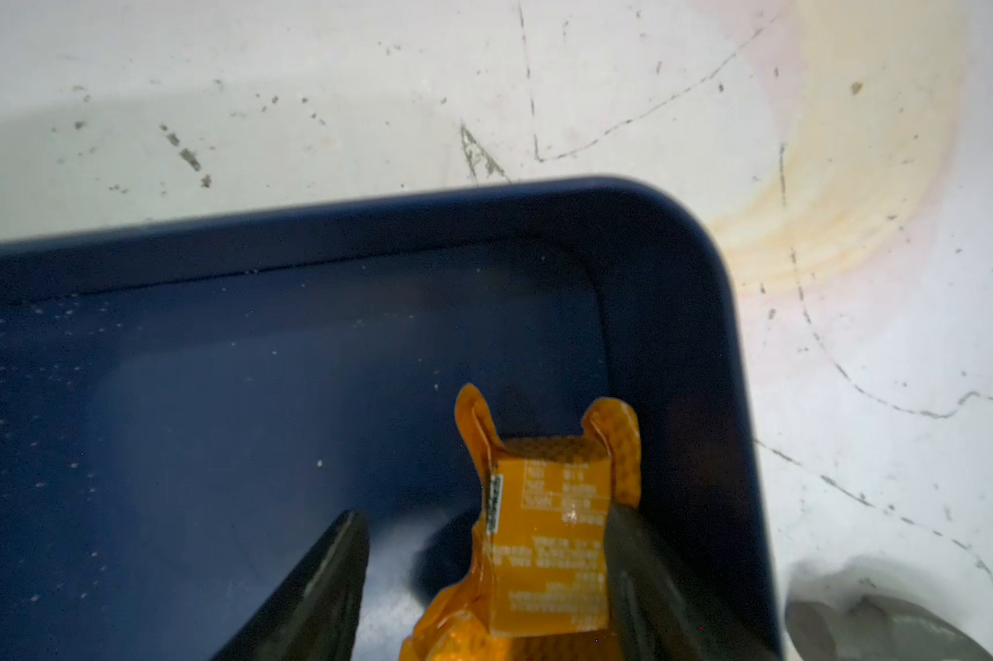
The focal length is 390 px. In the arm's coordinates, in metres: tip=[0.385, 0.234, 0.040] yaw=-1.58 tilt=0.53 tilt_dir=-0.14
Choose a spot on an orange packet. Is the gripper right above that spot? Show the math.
Orange packet: pixel (524, 607)
Spot straight below the gripper: (485, 530)
Offset right in the image ~ 0.009 m
Offset up in the image ~ -0.016 m
Image right, in the arm's axes = (cos(yaw), sin(yaw)) = (cos(-1.58), sin(-1.58)) = (-0.009, -1.000)
Image up, in the arm's axes = (-sin(yaw), cos(yaw)) = (1.000, -0.009)
Move = offset right * image right + offset up * image up = 0.009 * (-0.009, -1.000) + (-0.016) * (1.000, -0.009) = (-0.016, -0.009) m
Target = tip + move = (0.385, 0.234) + (-0.016, -0.009) = (0.369, 0.225) m
Length of the move = sqrt((-0.016)**2 + (-0.009)**2) = 0.018 m
Lined up (within 0.02 m)? 0.018 < 0.02, so yes
